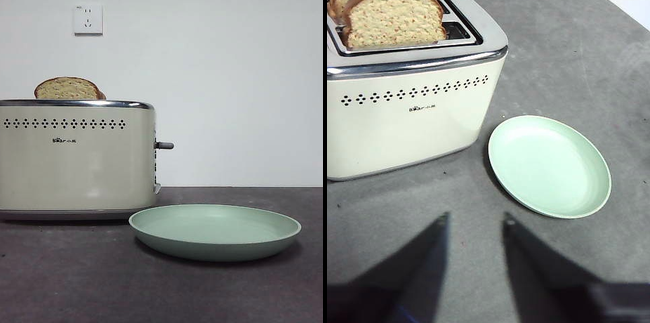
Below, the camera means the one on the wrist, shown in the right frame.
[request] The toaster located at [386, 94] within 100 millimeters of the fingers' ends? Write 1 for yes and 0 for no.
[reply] 0
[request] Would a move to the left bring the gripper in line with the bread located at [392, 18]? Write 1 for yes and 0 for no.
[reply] 1
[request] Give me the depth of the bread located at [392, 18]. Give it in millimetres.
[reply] Somewhere near 321 millimeters.
